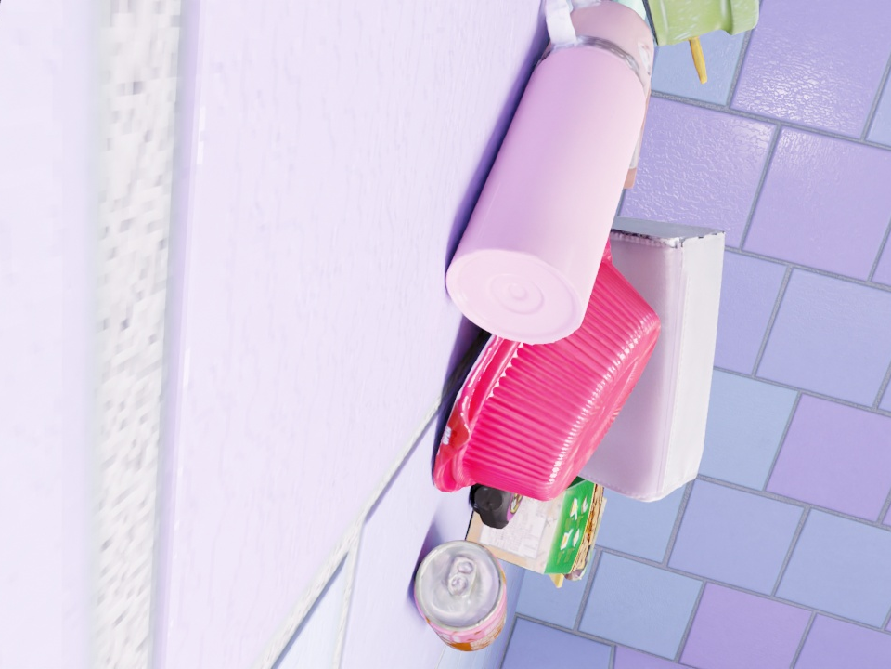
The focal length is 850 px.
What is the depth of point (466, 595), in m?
0.554
